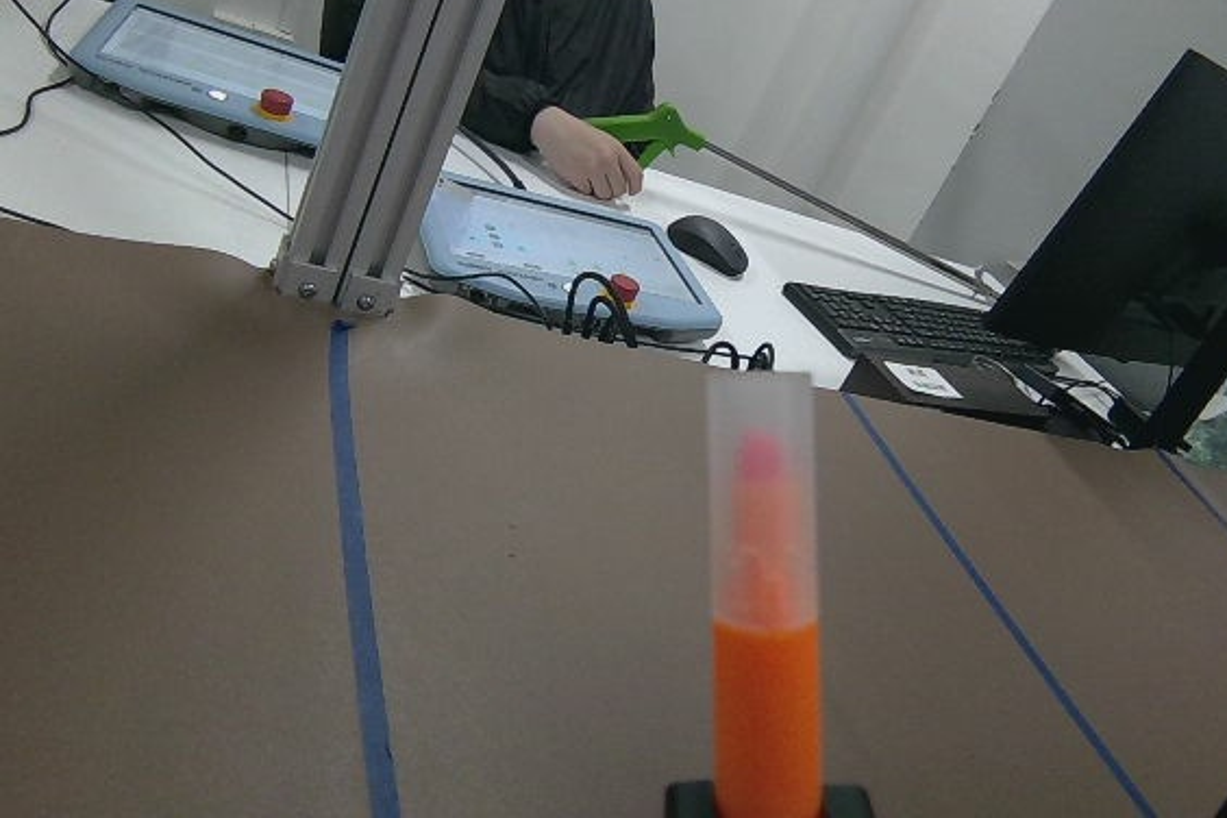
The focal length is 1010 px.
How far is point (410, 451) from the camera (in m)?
0.512
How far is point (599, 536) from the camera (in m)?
0.521
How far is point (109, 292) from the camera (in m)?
0.511
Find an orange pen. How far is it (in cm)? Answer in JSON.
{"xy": [762, 414], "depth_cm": 14.2}
